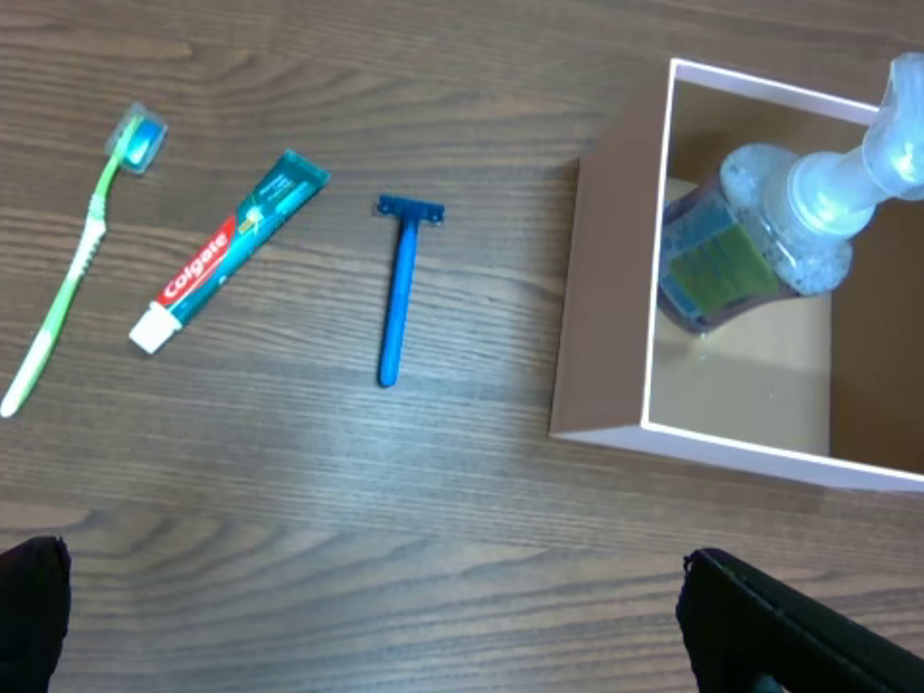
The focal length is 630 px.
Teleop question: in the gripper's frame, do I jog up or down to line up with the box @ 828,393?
Down.
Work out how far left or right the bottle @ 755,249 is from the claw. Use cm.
Right 18.2 cm.
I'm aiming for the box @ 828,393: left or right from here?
Right.
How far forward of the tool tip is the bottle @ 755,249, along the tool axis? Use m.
0.220 m.
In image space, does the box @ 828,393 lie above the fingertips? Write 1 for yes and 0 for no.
1.
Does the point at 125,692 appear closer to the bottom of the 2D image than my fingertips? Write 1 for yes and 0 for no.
1.
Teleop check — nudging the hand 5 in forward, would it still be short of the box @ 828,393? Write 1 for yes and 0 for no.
1
